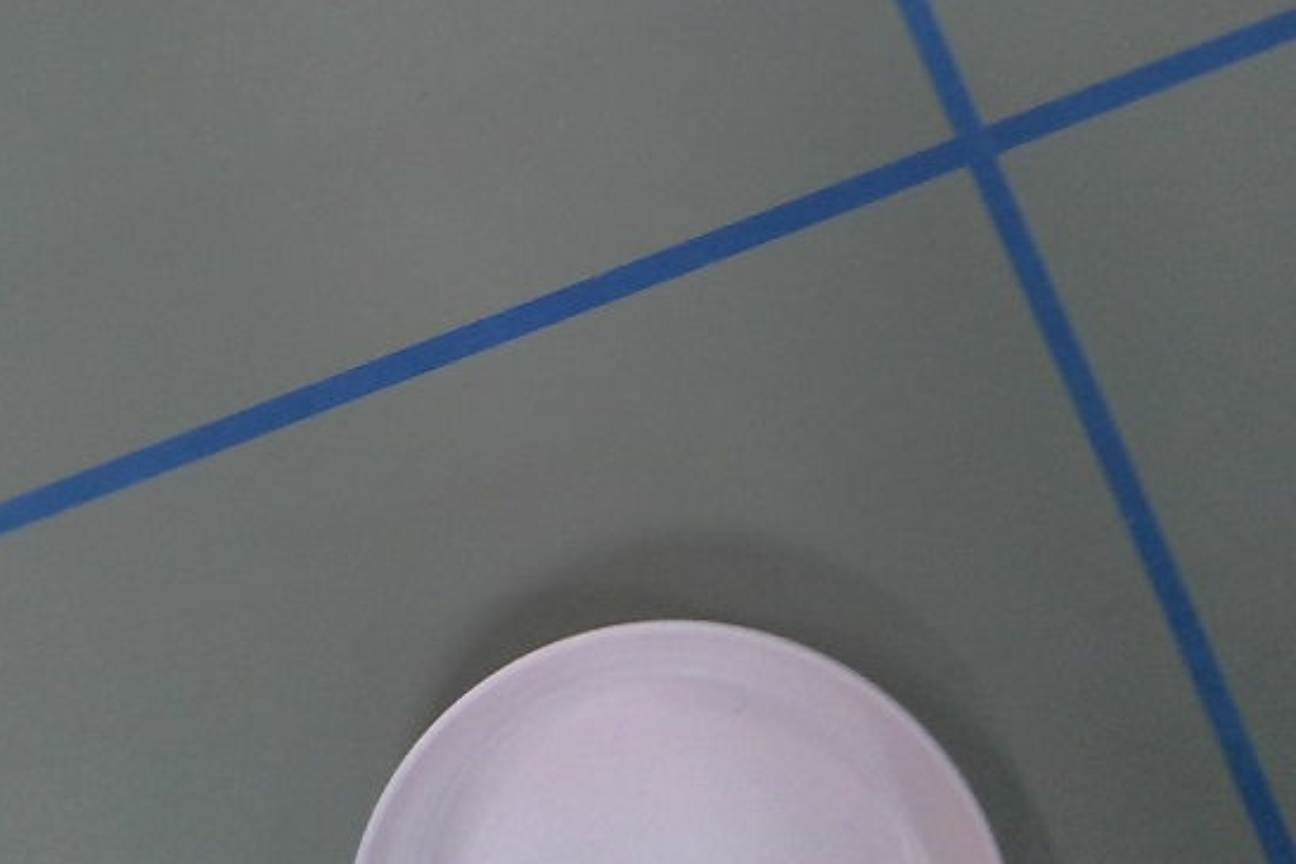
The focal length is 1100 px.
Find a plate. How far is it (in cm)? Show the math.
Pixel: (657, 744)
Endpoints: (418, 744), (937, 744)
Size in pixels = 937 - 418 = 519 px
True size ~ 16.3 cm
Distance from the camera = focal length * true size / size in pixels = 1100 * 16.3 / 519 = 34.5 cm
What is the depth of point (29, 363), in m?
0.354
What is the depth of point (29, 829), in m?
0.351
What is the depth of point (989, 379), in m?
0.355
